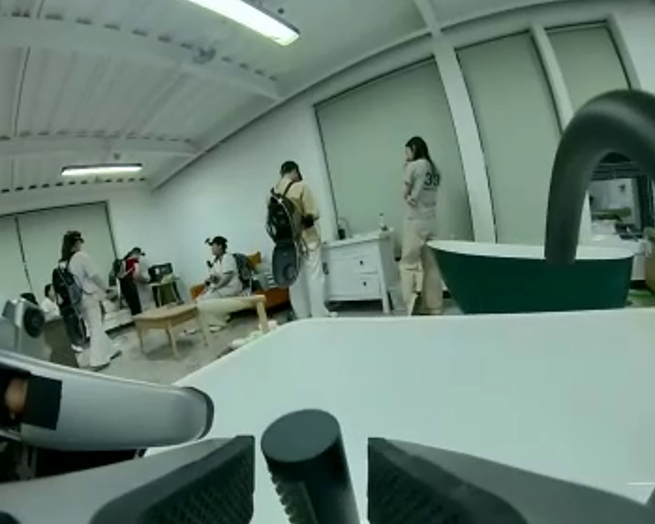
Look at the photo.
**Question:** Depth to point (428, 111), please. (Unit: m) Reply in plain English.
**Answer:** The camera sees point (428, 111) at a depth of 2.903 m.

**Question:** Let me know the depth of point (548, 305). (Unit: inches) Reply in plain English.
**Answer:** Measured from the camera, point (548, 305) is 53.7 in away.

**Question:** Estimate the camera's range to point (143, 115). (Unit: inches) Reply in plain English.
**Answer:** Point (143, 115) lies at roughly 121.1 in from the camera.

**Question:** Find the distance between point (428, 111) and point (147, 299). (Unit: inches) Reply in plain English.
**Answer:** The distance from point (428, 111) to point (147, 299) is 203.4 in.

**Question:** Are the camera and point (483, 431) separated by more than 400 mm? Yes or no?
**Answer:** yes

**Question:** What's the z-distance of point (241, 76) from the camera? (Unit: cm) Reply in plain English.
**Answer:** From where the picture was taken, point (241, 76) is about 283.3 cm away.

